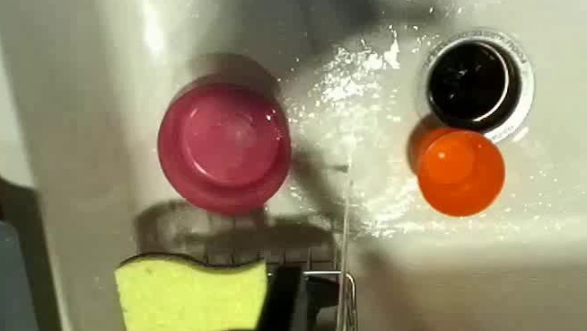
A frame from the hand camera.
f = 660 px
the yellow sponge seen at <188, 300> to the spot at pixel <188, 120> dist ... 177 millimetres
depth at the spot at pixel <423, 281> ... 638 millimetres
estimated depth of the pink bowl ... 627 millimetres
